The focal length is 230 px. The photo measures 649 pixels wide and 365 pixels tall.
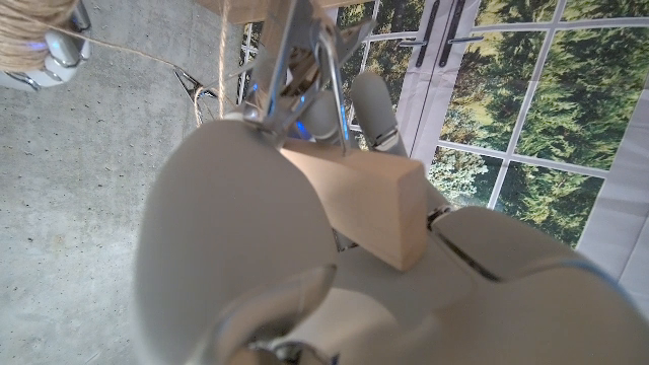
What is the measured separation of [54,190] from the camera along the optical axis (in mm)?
623

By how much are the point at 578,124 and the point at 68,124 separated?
1.119 m

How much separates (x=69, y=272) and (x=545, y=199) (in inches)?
47.07

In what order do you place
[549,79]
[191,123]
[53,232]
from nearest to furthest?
1. [549,79]
2. [53,232]
3. [191,123]

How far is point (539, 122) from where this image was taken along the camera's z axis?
37.6cm

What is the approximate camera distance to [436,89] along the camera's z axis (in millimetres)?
463

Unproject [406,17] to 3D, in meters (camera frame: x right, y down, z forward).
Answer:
(0.192, -0.348, 0.501)

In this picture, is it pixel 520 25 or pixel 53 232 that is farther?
pixel 53 232

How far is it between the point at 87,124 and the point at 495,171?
1.015 metres

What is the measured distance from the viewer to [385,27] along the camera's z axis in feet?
1.742

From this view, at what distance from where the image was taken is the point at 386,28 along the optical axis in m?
0.529

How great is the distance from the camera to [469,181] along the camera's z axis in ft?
1.425

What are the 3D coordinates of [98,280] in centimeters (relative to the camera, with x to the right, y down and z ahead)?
(-73.2, 28.1, 74.8)

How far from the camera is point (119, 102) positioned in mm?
681

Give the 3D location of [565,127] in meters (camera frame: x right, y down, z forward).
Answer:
(0.391, -0.089, 0.360)

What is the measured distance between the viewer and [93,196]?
27.05 inches

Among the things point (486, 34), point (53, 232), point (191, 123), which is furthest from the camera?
point (191, 123)

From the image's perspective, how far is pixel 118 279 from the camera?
789 mm

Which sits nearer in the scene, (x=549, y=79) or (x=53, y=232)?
(x=549, y=79)

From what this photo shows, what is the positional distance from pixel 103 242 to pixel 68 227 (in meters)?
0.098

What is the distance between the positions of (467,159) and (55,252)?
1.095 metres

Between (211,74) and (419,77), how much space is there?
74.9 cm

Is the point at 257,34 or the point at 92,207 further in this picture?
the point at 257,34
